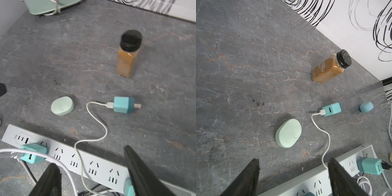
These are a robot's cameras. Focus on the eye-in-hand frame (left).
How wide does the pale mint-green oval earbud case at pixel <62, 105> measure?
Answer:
6.4 cm
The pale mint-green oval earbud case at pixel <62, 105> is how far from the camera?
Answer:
32.9 cm
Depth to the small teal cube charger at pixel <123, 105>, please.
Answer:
29.1 cm
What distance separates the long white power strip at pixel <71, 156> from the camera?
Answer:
26.5 cm
